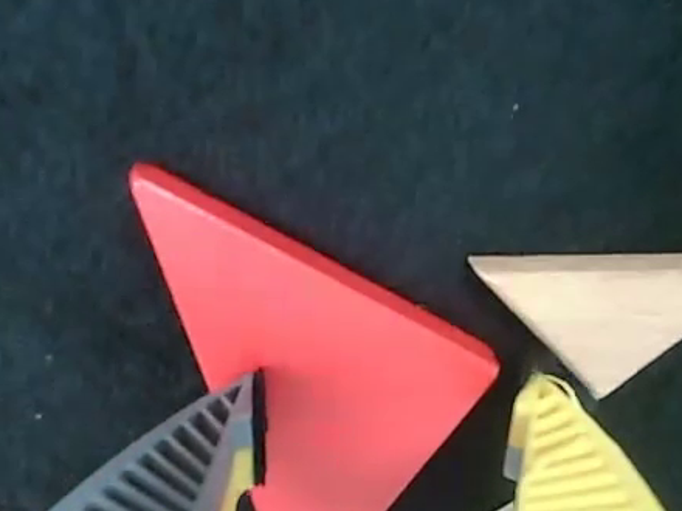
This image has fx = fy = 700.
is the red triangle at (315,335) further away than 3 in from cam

yes

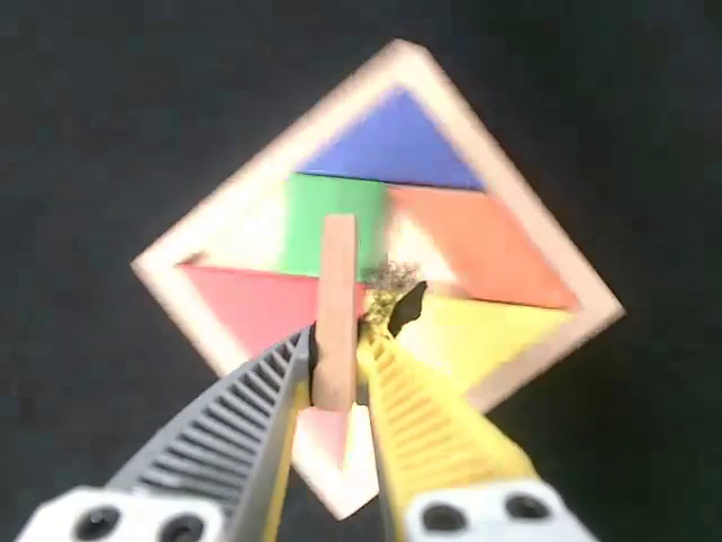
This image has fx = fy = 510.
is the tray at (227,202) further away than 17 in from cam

no

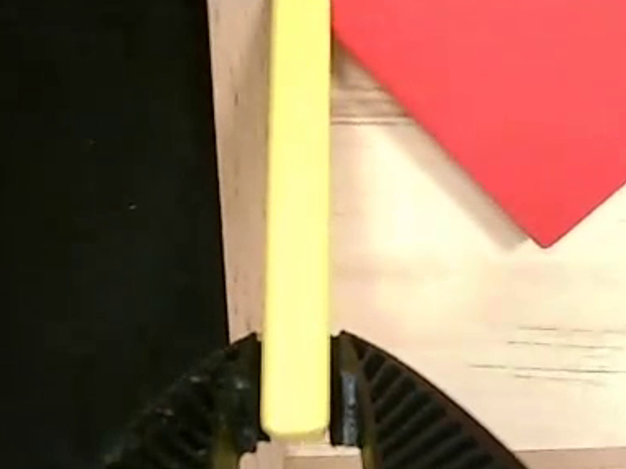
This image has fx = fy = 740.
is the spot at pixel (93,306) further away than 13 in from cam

no

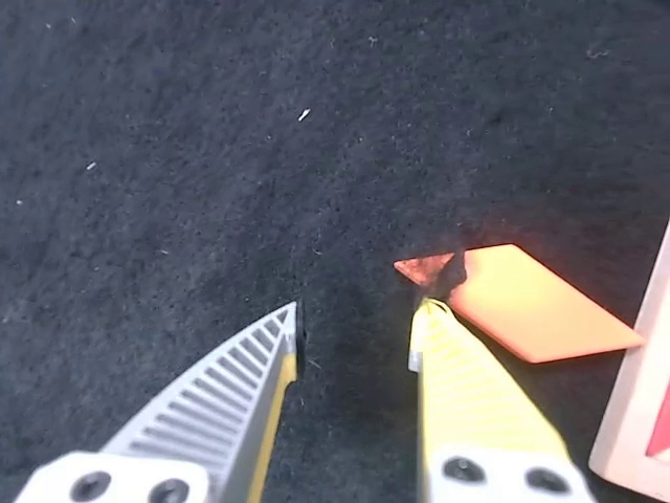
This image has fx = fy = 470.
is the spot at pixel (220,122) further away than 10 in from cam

no

